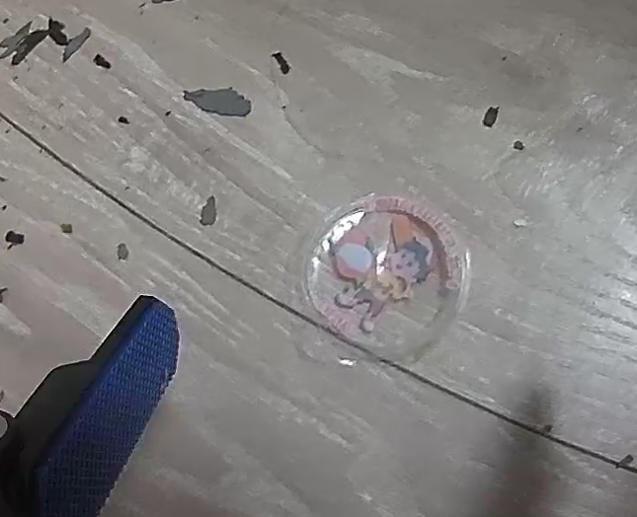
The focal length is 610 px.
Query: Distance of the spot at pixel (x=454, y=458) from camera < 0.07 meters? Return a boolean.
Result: false
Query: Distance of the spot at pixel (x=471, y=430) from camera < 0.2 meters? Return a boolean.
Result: true
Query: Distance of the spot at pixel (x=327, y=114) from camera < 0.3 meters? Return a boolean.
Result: true
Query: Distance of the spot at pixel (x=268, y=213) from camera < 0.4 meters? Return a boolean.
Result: true
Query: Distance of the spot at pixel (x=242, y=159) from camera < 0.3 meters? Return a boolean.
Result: true
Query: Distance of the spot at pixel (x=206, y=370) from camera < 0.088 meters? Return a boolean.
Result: false
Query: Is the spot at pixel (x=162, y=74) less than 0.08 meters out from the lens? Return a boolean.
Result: false
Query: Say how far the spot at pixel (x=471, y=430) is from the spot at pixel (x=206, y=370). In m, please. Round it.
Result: 0.07 meters
